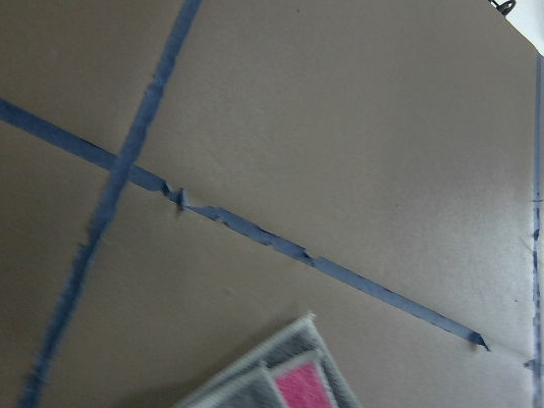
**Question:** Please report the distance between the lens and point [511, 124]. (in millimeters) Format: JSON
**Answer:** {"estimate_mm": 514}

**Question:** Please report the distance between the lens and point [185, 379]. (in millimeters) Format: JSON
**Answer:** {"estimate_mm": 253}

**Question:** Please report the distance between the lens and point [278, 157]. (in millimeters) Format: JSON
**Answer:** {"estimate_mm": 328}

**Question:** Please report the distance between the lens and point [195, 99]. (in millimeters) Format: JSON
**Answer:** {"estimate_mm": 304}

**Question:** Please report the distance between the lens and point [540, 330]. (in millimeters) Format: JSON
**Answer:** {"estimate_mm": 442}

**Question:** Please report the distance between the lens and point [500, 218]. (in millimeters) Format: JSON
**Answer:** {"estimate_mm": 455}

